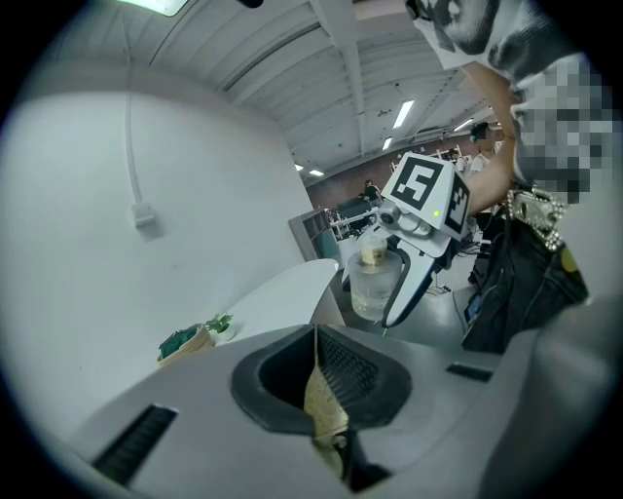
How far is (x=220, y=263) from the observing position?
29.46 inches

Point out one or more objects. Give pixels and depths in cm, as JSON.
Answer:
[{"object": "small container", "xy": [372, 284], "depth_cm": 16.3}]

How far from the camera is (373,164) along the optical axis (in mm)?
4949

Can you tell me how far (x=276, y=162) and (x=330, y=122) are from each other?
1870mm

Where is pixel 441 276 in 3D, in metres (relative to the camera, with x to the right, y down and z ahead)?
(1.720, 0.367, 1.569)

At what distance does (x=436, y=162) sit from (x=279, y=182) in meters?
1.685

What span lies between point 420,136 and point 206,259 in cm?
710.0

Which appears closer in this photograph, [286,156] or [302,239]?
[302,239]

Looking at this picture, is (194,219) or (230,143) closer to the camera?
(194,219)

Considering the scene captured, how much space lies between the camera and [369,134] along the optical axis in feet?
11.430

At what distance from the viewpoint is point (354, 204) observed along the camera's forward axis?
3.758 meters

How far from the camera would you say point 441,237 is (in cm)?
12.3

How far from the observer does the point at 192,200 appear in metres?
0.662

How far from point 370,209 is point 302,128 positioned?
2490 mm

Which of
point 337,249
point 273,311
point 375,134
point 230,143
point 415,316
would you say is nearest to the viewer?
point 273,311

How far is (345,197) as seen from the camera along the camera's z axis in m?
5.320

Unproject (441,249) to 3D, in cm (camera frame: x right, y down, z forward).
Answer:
(13.2, 0.1, 12.2)

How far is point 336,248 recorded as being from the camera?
1.849 m
